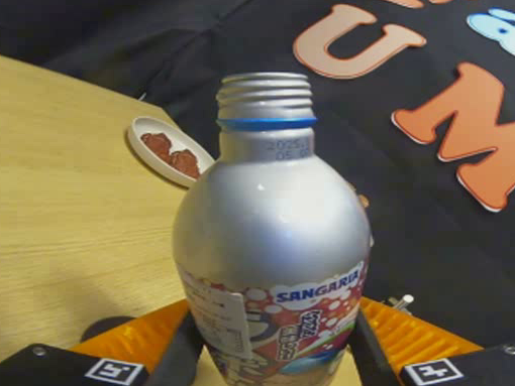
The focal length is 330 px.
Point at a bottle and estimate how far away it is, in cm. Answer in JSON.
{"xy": [271, 221], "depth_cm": 8.8}
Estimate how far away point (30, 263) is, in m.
0.222
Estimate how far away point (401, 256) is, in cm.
78.0
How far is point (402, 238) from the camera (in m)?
0.781
